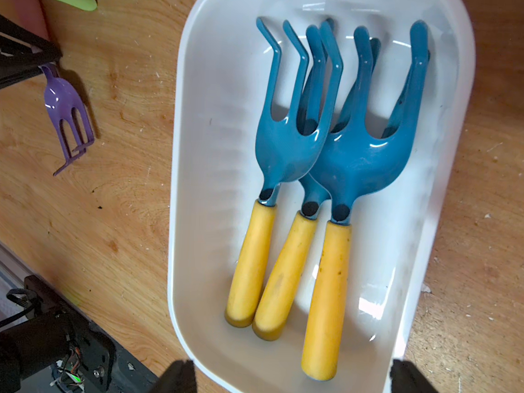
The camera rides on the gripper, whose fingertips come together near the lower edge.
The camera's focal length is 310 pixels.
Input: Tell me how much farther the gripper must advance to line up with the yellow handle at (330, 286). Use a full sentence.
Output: Along where the gripper points, the separation between its tips and the yellow handle at (330, 286) is 9.6 cm.
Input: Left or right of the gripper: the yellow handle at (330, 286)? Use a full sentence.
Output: To center on the yellow handle at (330, 286), the arm must translate right.
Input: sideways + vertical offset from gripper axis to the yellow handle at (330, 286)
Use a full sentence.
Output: Aligning the claw with the yellow handle at (330, 286) in the end effector's frame takes 1.9 cm right and 4.7 cm down.
